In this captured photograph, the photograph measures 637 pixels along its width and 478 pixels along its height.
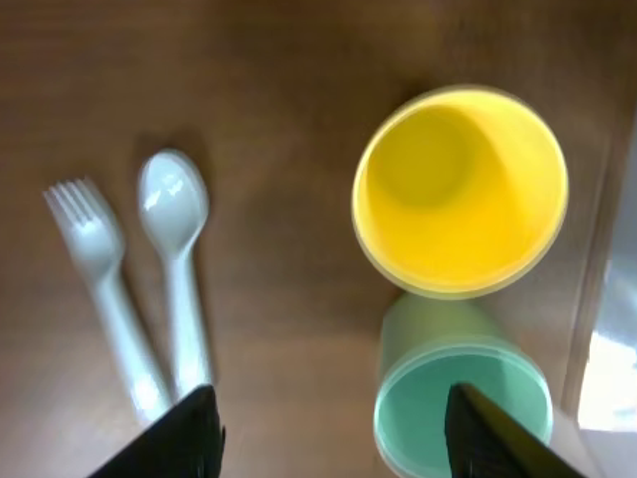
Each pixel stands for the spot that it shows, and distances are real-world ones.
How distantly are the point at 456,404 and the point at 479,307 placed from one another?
0.200 meters

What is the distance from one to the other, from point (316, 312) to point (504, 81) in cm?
16.5

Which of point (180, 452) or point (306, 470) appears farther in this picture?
point (306, 470)

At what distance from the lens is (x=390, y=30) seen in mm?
232

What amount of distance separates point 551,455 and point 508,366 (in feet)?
0.496

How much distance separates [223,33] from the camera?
0.236 meters

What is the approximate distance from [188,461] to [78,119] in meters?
0.230

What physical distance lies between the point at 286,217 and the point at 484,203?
10.7 centimetres

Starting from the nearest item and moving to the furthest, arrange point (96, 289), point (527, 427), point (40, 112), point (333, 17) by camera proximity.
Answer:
1. point (527, 427)
2. point (333, 17)
3. point (40, 112)
4. point (96, 289)

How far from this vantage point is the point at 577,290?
0.269 metres

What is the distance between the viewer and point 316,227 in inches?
10.45

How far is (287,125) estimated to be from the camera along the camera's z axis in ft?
0.816

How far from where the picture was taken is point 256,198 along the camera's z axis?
0.262m

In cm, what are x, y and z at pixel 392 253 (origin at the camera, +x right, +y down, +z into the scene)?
(3.0, 0.6, 19.0)

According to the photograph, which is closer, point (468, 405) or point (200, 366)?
point (468, 405)

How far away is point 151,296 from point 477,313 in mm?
191

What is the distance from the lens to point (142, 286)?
11.11 inches

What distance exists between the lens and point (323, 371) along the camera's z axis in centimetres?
29.4

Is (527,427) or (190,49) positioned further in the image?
(190,49)

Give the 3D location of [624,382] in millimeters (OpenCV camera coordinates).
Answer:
(196, 92, 286)

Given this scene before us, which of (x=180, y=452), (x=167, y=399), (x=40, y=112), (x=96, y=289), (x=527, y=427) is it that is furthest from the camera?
(x=167, y=399)

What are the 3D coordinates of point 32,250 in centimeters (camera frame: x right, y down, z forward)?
(-16.7, 0.7, 27.9)

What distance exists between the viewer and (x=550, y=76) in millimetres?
234
